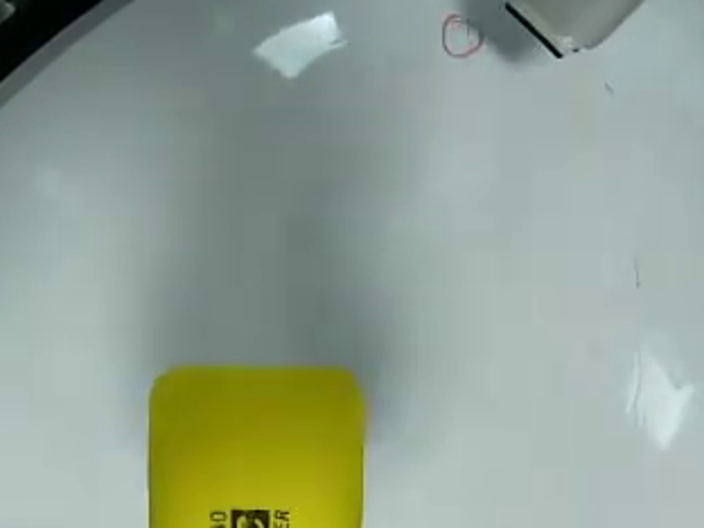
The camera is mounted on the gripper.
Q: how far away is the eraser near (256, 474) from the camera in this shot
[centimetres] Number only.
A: 8.9
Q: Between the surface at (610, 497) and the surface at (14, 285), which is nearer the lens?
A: surface at (14, 285)
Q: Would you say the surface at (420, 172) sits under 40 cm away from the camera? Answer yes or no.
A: yes
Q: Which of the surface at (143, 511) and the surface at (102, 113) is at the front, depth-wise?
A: surface at (143, 511)
